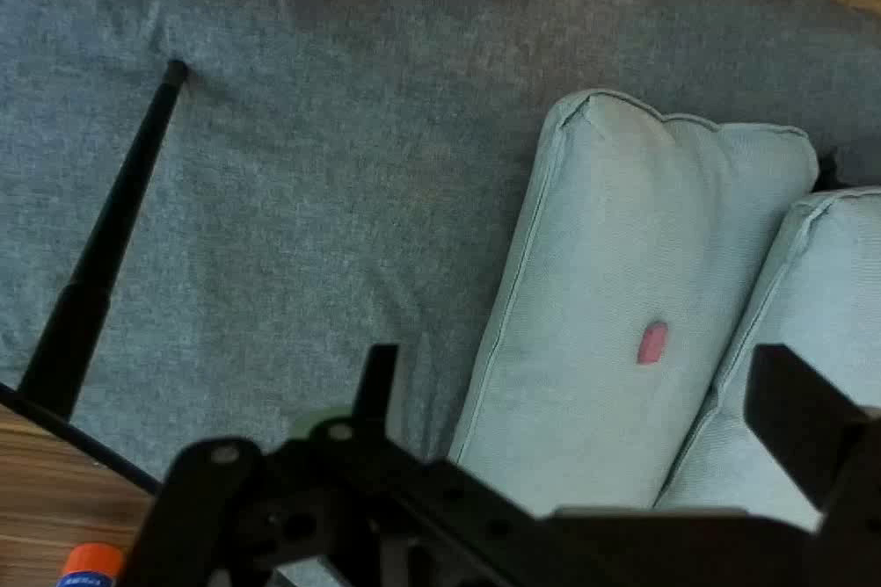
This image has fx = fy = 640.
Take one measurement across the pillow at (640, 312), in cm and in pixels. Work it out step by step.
Real size ≈ 27.8 cm
Endpoints: (503, 273), (728, 338)
Apparent size = √((728 − 503)² + (338 − 273)²) = 234 px
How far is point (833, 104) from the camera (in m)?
0.82
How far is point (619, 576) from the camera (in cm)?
7.4
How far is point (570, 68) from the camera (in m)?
0.73
